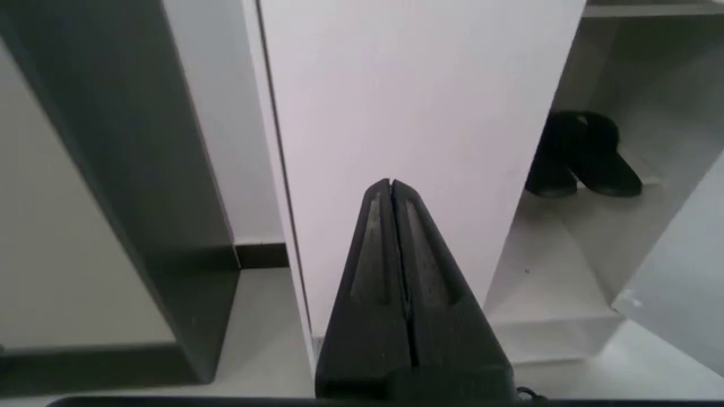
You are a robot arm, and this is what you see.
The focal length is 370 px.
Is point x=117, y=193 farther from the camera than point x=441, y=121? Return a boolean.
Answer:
True
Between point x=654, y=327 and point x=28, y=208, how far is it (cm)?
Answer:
73.8 cm
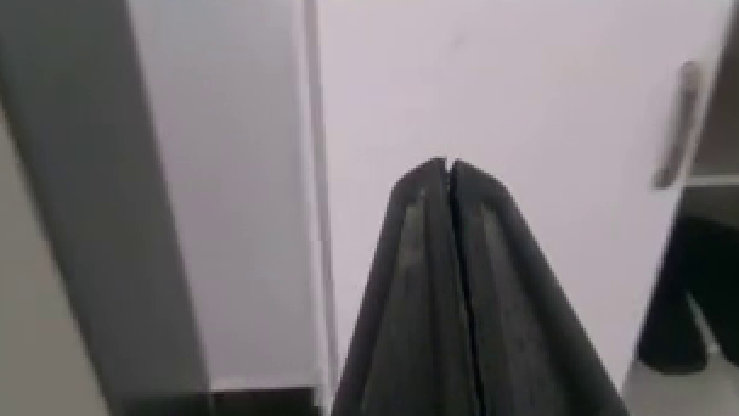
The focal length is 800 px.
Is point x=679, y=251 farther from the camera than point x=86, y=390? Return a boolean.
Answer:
True
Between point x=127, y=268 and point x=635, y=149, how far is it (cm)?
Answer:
42.1 cm
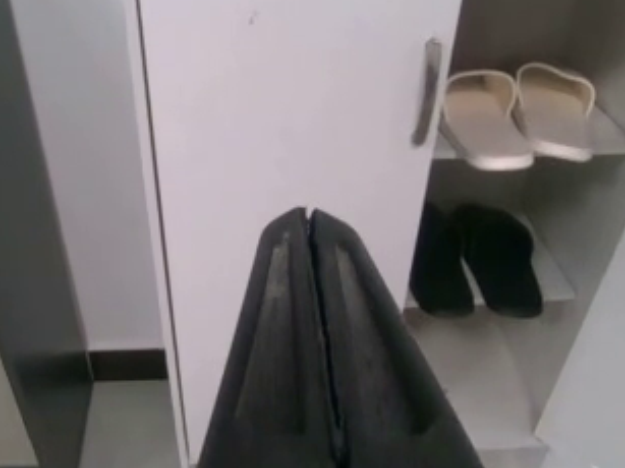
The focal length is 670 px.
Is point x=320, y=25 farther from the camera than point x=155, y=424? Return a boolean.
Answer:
False
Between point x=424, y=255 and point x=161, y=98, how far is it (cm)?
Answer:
38.9 cm
